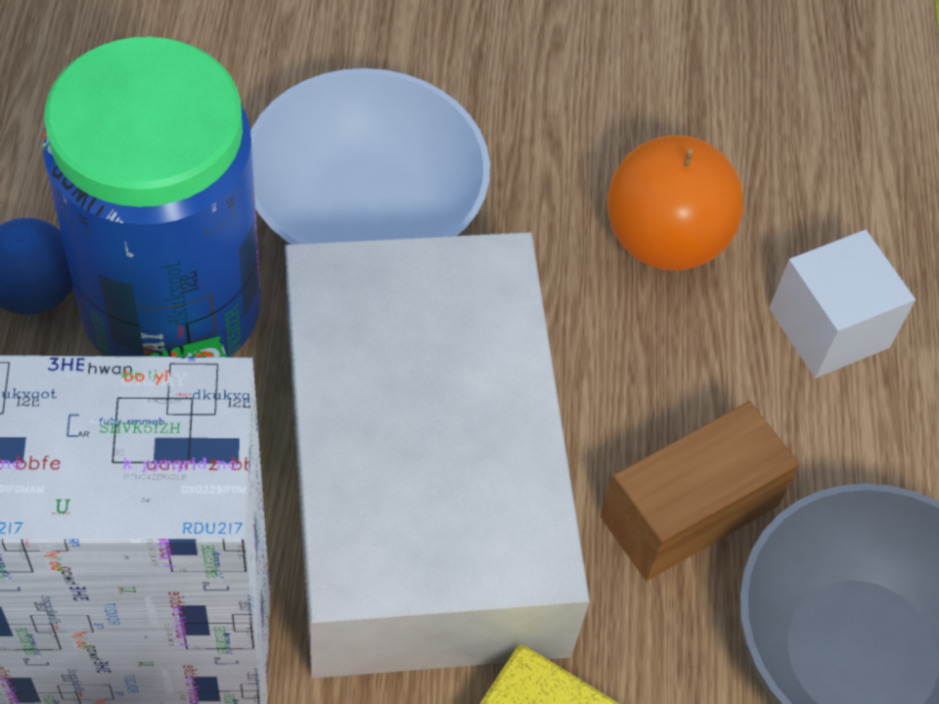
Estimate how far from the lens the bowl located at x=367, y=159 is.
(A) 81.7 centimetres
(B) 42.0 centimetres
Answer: (A)
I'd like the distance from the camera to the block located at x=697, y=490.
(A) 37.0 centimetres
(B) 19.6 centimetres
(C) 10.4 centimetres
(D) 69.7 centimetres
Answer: (D)
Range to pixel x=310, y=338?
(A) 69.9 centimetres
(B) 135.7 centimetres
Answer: (A)
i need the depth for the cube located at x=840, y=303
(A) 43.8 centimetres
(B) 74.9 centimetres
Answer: (B)
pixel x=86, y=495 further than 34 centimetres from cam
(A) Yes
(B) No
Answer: (A)
